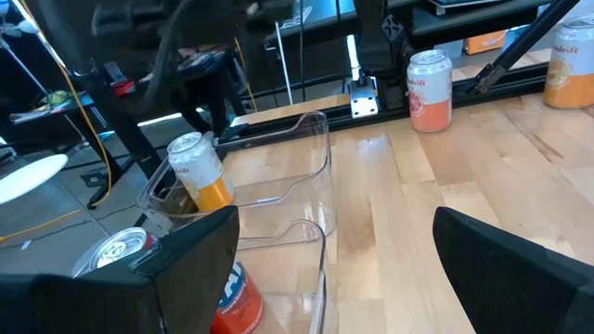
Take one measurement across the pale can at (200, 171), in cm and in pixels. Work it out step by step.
Physical span ~ 6.4 cm
Edges: (179, 179), (221, 164)
Apparent span = sqrt((221 - 179)**2 + (179 - 164)**2) = 45 px
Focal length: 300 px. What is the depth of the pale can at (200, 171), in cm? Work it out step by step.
Depth = focal length * physical span / apparent span = 300 * 6.4 / 45 = 42.7 cm
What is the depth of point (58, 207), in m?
2.53
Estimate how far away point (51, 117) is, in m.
2.04
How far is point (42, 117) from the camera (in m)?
2.05
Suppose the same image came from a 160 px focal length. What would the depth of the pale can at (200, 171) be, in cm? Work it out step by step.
Depth = focal length * physical span / apparent span = 160 * 6.4 / 45 = 22.8 cm
